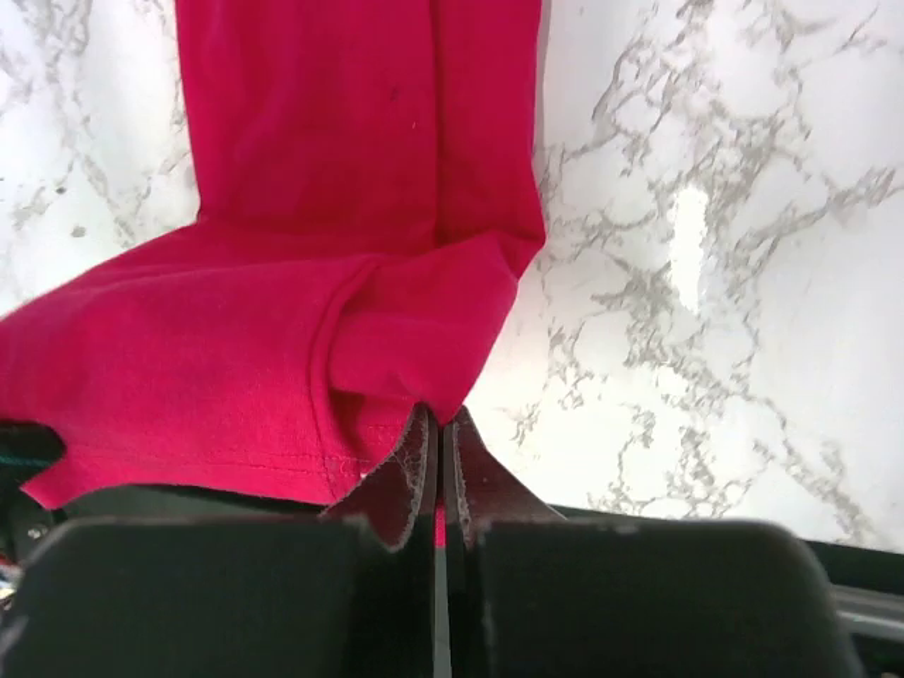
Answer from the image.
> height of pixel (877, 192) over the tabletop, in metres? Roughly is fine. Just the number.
0.00
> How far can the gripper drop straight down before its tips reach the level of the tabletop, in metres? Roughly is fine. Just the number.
0.12
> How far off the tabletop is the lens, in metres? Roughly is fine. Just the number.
0.25
